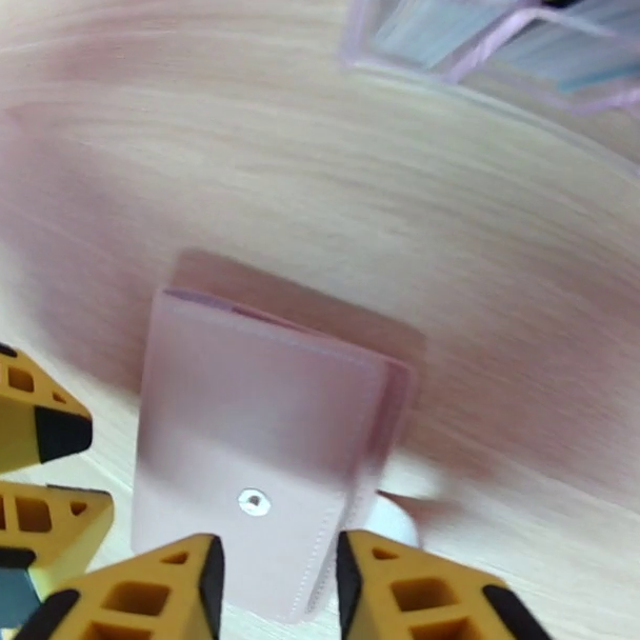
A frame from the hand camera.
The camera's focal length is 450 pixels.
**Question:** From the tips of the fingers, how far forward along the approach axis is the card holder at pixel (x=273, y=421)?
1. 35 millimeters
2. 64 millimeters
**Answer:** 1.

